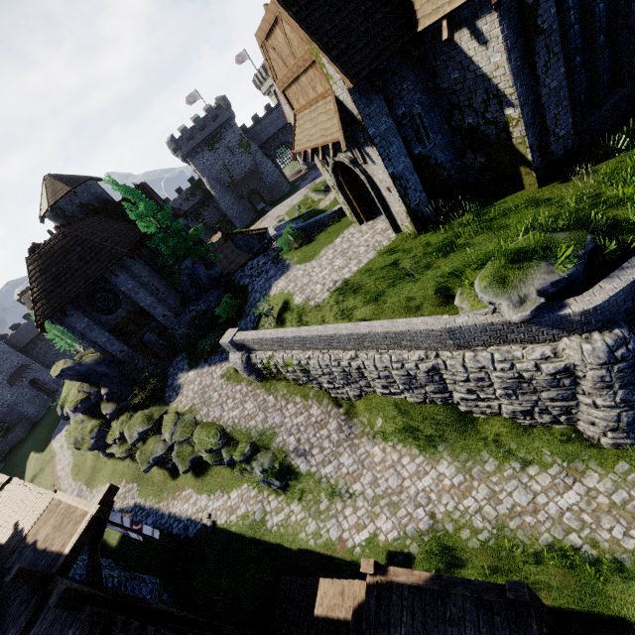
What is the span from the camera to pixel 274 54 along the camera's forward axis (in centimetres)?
1245

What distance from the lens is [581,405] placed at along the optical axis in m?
8.46

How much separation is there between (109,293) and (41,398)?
41992 millimetres

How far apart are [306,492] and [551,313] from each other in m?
10.9

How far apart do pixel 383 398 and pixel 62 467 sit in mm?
31652

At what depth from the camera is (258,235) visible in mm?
35719

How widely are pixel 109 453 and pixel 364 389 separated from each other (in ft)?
67.2

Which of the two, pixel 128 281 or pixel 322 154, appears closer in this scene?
pixel 322 154

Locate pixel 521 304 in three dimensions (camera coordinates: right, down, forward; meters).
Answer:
(4.93, -0.32, 7.68)

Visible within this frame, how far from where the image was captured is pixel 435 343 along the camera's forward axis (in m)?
9.80

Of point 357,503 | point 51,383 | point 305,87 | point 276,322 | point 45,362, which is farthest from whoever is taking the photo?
point 45,362

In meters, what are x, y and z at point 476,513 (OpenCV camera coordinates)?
(4.78, 5.88, 9.52)

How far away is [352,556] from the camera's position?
34.2 ft

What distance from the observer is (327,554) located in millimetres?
10906

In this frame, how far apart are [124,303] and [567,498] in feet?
79.2

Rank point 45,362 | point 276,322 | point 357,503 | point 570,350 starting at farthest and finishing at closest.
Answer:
point 45,362 → point 276,322 → point 357,503 → point 570,350

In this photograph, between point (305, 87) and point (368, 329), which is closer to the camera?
point (368, 329)

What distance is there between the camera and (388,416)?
12.6m

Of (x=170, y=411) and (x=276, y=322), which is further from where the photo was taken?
(x=170, y=411)

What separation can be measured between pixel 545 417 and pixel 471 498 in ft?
10.9

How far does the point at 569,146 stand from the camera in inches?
404

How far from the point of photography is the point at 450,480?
10.5 m

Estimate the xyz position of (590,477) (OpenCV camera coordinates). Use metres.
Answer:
(7.47, 4.38, 8.68)
